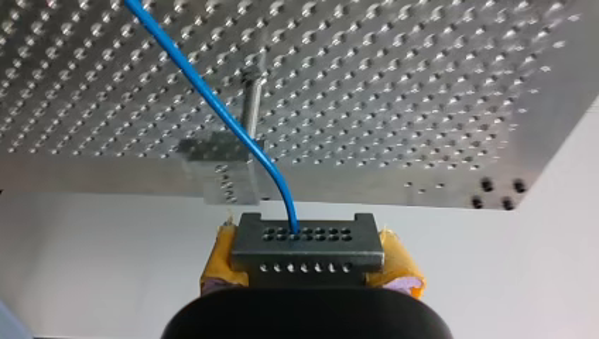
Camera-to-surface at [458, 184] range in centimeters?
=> 40.9 cm.
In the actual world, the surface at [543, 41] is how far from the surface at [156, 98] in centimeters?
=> 28.2 cm.
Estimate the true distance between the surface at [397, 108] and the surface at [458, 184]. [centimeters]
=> 12.3 cm.
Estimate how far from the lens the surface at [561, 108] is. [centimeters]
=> 32.6 cm.
